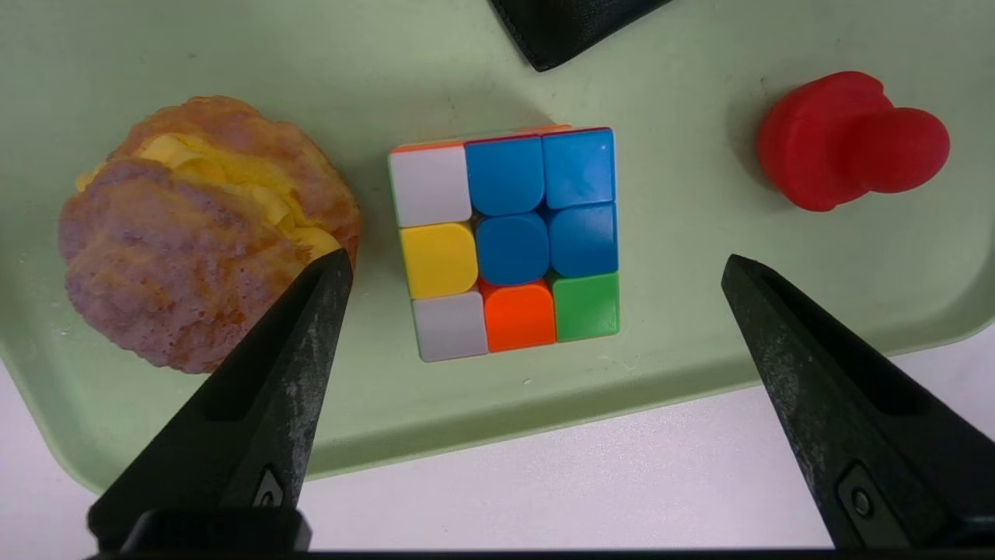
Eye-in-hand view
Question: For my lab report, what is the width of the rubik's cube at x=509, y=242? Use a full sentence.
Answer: Width-wise, the rubik's cube at x=509, y=242 comes in at 0.055 m.

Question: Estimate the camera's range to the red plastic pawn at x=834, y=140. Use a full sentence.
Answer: The depth of the red plastic pawn at x=834, y=140 is 0.161 m.

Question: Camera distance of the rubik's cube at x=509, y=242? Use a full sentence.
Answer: The depth of the rubik's cube at x=509, y=242 is 0.128 m.

